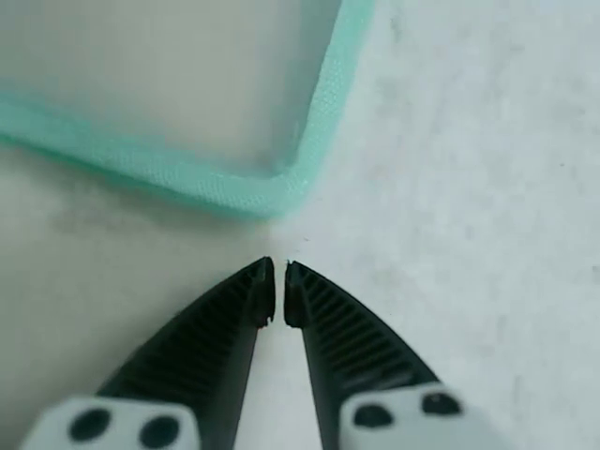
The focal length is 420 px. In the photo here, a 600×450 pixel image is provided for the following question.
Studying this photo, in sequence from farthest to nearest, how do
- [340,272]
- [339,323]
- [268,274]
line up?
1. [340,272]
2. [268,274]
3. [339,323]

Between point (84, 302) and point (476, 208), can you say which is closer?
point (84, 302)

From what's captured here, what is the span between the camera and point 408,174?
181 millimetres

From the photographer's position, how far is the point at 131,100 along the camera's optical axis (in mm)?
155

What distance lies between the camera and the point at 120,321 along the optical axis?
5.83 inches

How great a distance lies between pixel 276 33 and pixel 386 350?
0.426 ft

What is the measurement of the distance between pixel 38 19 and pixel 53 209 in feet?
0.232

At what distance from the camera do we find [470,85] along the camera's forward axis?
0.189 metres

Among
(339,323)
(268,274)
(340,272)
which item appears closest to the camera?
(339,323)

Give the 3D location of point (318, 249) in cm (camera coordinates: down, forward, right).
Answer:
(1.0, 16.9, 0.4)

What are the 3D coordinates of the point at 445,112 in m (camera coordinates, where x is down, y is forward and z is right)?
(-0.050, 0.186, 0.060)

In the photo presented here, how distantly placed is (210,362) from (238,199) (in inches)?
2.53

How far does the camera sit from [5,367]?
145mm

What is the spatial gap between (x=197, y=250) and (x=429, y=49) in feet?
0.432

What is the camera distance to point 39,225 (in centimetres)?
15.0

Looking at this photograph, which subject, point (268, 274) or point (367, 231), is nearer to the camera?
point (268, 274)

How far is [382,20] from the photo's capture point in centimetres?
18.2

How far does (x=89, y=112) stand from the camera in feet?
0.501

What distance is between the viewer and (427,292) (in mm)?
179

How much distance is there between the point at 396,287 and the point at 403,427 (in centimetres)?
10.4

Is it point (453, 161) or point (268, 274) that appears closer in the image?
point (268, 274)

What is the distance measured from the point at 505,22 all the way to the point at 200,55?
0.138 meters

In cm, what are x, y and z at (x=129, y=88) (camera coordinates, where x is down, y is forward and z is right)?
(-5.0, 15.6, -6.6)
